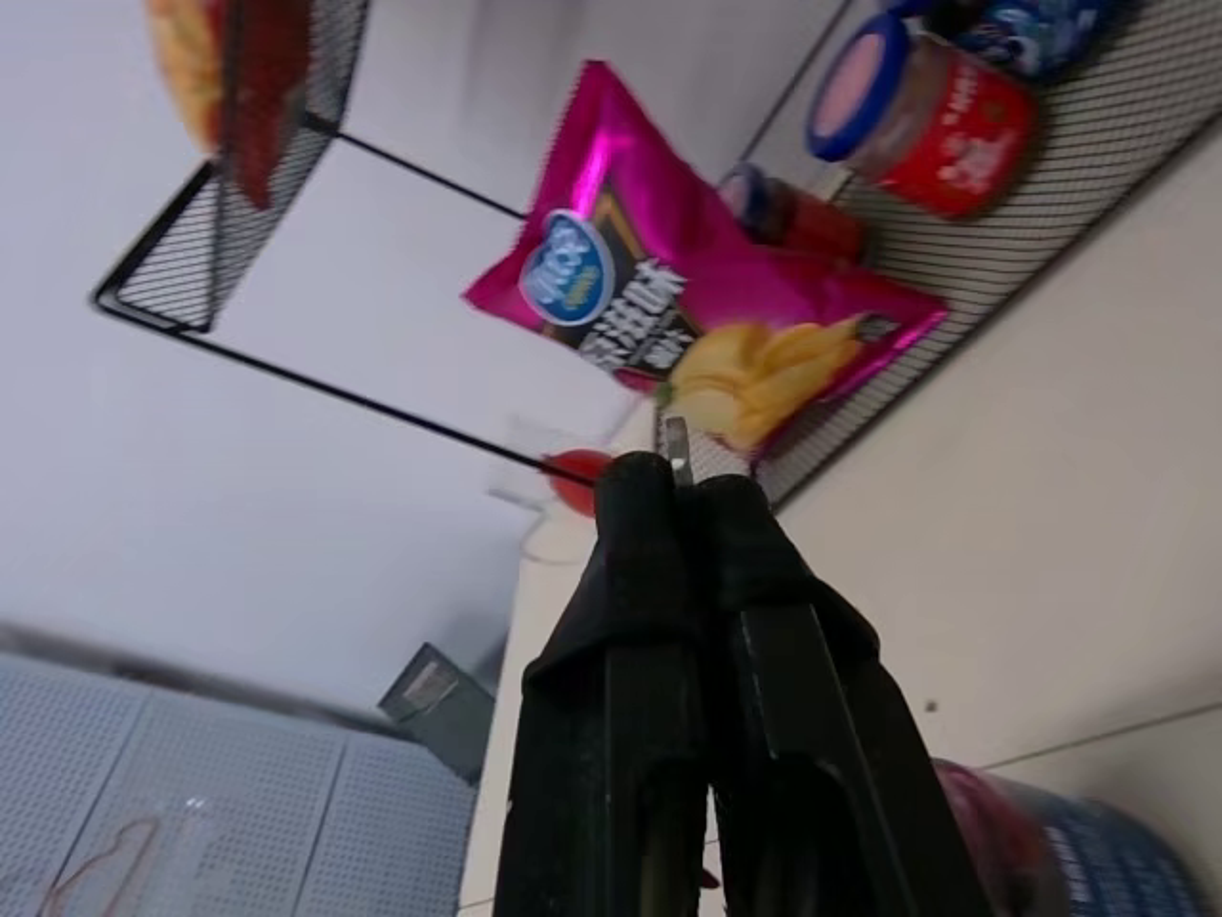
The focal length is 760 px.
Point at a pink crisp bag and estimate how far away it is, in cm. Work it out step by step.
Pixel: (634, 268)
Opposite edges: (540, 185), (835, 394)
Span in the image = sqrt((835 - 540)**2 + (394 - 185)**2) = 362 px
Real span ~ 17.7 cm
Depth = focal length * real span / span in the image = 760 * 17.7 / 362 = 37.2 cm
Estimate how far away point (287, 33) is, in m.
0.292
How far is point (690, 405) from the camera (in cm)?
39.0
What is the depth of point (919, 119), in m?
0.308
